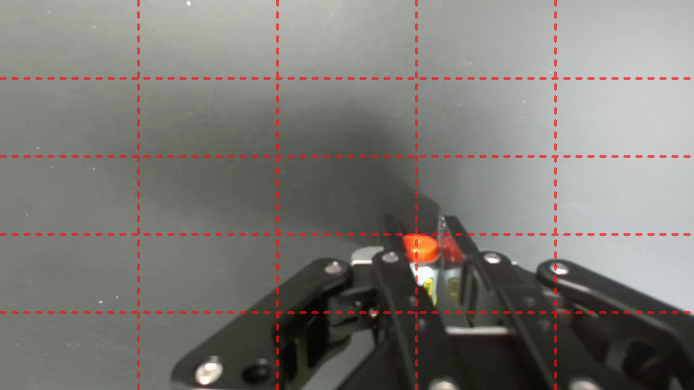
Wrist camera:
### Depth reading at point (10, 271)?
17 cm

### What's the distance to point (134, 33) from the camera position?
15 cm

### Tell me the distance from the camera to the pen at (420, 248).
16 cm

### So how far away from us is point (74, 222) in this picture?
17 cm

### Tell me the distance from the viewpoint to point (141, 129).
16 cm

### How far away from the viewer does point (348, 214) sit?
18 cm

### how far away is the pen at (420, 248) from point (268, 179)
7 cm

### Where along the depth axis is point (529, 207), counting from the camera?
18 cm

